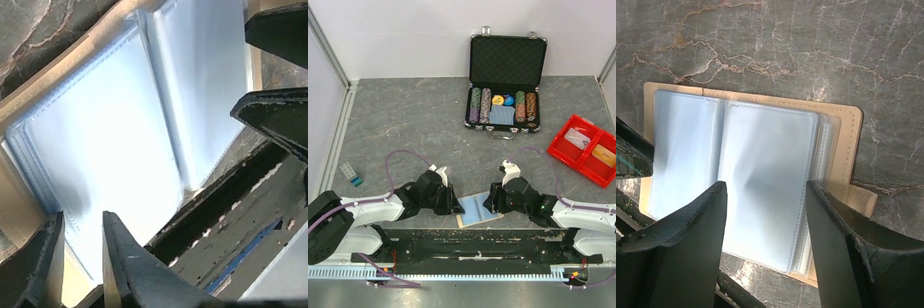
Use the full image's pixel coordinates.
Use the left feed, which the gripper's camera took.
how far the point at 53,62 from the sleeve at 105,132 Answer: 3.4 cm
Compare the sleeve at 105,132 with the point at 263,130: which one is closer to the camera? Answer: the sleeve at 105,132
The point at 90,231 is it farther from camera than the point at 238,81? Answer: no
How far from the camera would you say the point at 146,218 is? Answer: 18.8 cm
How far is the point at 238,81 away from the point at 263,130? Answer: 4.4 cm
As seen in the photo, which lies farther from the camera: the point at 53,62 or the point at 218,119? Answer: the point at 218,119
